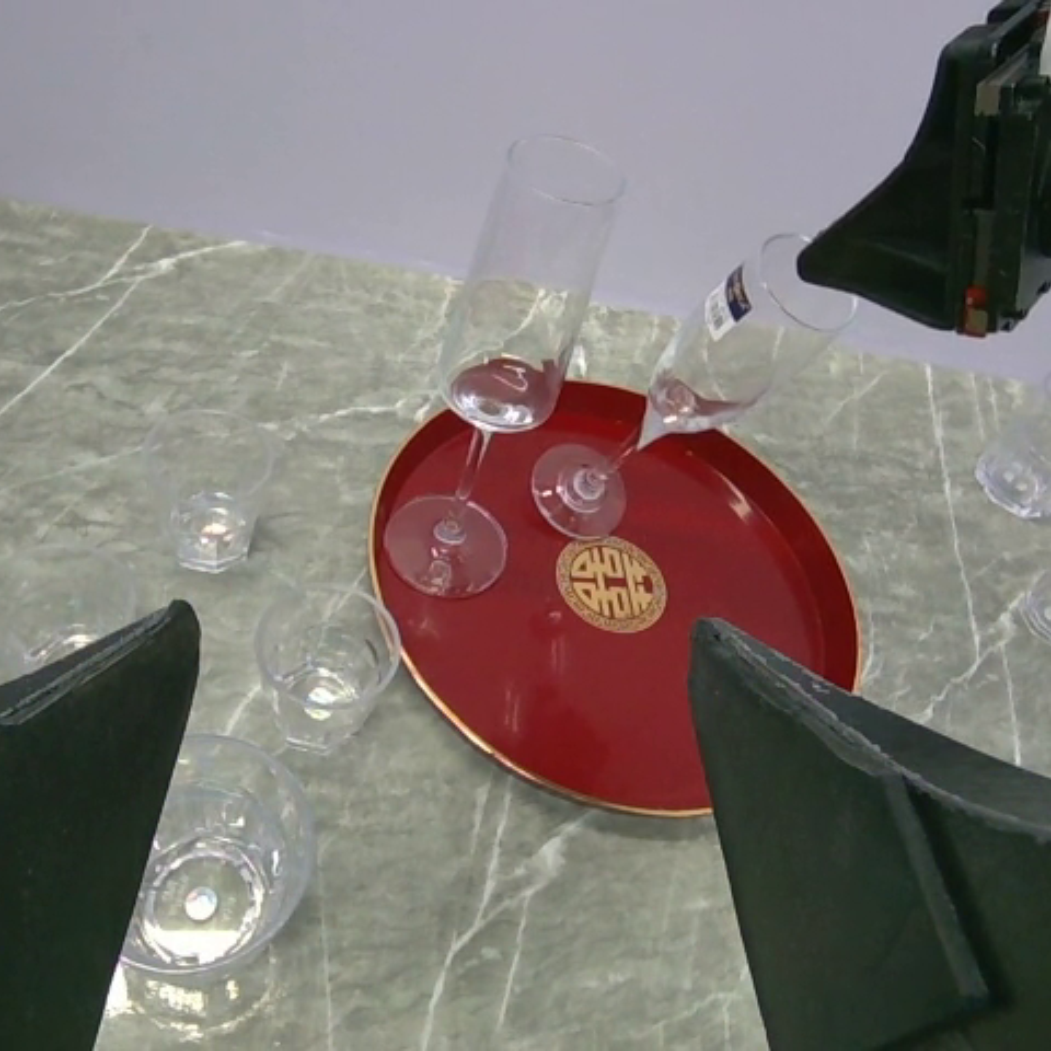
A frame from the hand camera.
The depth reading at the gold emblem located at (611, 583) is 21 in.
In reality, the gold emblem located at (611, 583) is 3 in wide.
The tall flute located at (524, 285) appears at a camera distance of 14 in.
